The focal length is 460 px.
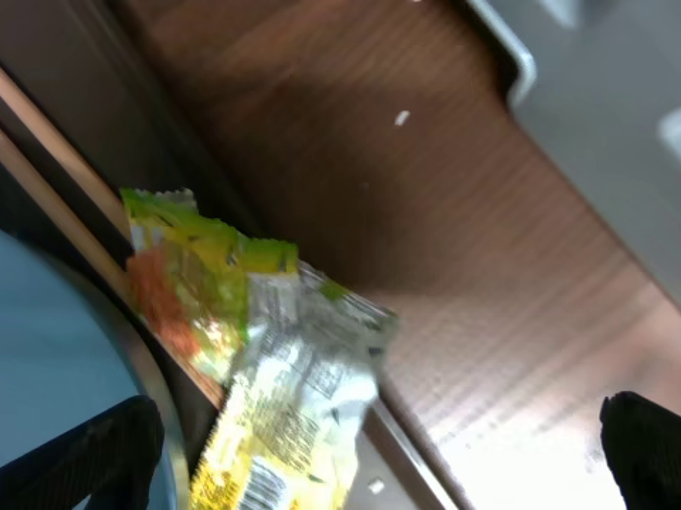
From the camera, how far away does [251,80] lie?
0.187 metres

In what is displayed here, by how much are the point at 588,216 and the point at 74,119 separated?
20.6 cm

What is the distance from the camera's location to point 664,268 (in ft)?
0.531

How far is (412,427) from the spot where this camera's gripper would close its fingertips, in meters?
0.094

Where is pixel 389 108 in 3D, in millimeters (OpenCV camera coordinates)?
(20, -59, 183)

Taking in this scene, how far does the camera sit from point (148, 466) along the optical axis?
9.4 cm

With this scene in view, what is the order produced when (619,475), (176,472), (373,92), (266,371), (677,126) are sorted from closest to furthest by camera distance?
(619,475) → (677,126) → (176,472) → (266,371) → (373,92)

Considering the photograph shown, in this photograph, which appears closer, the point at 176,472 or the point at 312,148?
the point at 176,472

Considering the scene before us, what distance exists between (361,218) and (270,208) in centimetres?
3.6

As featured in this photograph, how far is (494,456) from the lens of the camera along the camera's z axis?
17.7 cm

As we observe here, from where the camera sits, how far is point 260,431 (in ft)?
0.534

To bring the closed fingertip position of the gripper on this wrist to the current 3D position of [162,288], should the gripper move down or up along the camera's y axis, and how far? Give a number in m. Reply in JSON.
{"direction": "up", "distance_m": 0.023}

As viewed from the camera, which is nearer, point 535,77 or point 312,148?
point 535,77

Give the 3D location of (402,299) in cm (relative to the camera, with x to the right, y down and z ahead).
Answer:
(2.5, 1.8, 18.1)

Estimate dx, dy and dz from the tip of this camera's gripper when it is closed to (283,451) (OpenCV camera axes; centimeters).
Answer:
(-2.7, 3.3, 6.3)

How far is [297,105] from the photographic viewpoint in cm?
18.5

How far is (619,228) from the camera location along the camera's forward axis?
17.0 cm

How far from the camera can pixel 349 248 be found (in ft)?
0.599

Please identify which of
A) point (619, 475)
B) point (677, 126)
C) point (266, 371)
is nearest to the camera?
point (619, 475)

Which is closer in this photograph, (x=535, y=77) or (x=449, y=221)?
(x=535, y=77)

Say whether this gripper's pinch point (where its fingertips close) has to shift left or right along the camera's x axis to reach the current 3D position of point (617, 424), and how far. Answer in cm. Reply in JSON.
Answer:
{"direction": "right", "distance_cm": 4.8}

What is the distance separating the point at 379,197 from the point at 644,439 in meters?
0.125

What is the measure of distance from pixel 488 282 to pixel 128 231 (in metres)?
0.140

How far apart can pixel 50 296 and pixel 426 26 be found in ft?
0.562

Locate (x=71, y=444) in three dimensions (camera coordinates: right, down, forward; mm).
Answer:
(-42, 30, 75)

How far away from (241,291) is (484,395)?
0.102 meters

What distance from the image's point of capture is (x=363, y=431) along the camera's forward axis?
17.9 centimetres
